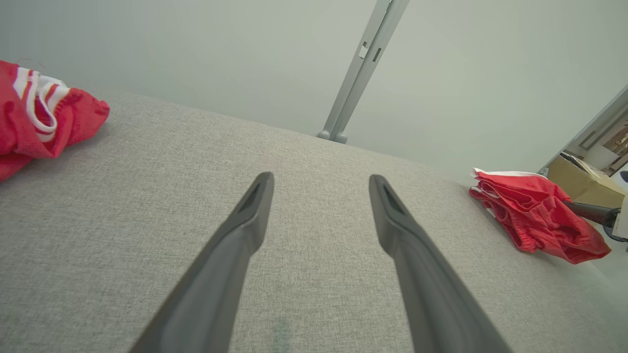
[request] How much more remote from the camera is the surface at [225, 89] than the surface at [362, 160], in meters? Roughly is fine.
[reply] 0.15 m
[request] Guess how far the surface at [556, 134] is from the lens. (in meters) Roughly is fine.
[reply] 0.85 m
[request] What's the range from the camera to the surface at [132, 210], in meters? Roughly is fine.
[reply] 0.17 m
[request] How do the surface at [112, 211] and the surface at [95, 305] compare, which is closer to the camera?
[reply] the surface at [95, 305]
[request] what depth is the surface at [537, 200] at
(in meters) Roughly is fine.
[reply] 0.33 m
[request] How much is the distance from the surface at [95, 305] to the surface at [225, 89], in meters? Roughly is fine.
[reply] 0.47 m
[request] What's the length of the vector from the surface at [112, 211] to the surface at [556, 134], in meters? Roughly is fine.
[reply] 1.27 m
